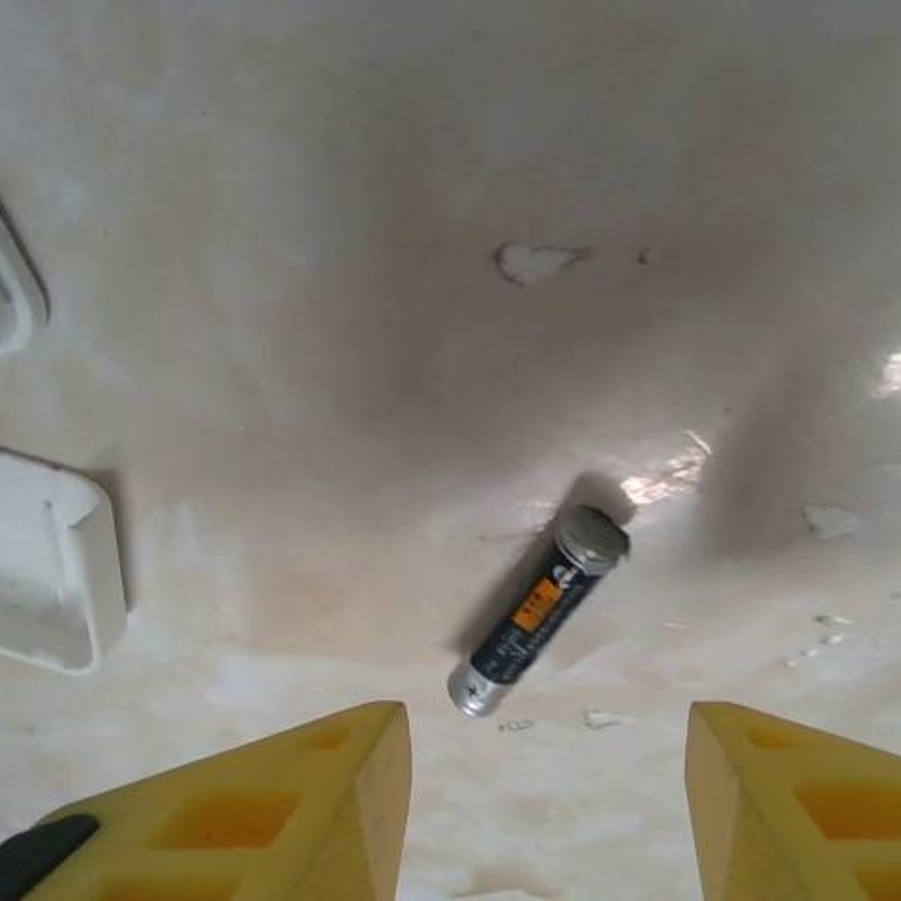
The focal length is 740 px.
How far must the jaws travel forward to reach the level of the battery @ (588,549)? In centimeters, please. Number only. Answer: 1.8
